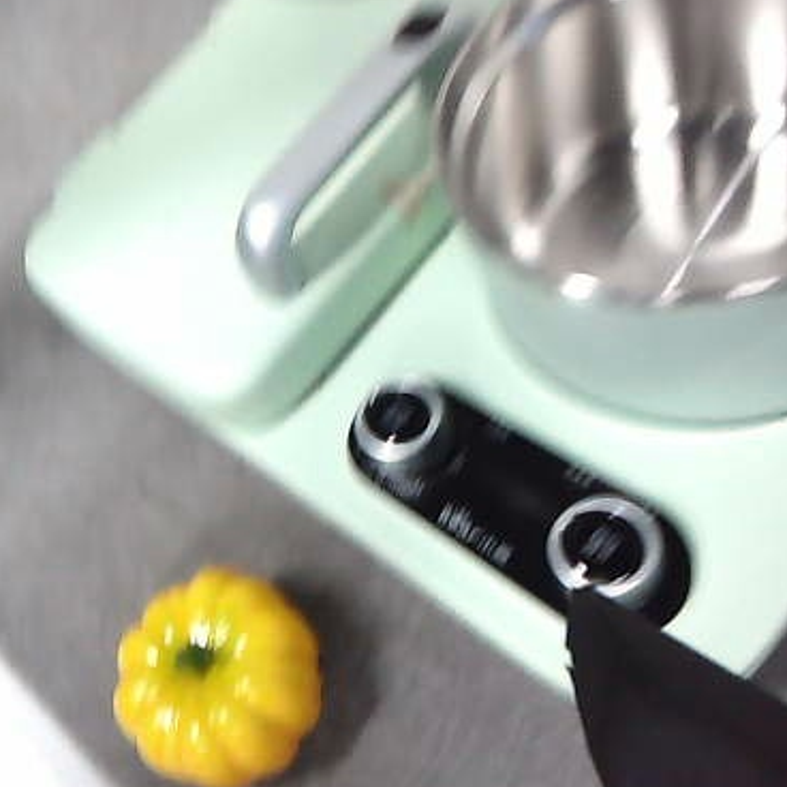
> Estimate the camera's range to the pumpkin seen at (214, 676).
~0.359 metres
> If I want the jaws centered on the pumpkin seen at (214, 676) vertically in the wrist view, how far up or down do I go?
0.157 metres down
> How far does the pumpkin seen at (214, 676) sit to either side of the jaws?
0.020 metres left
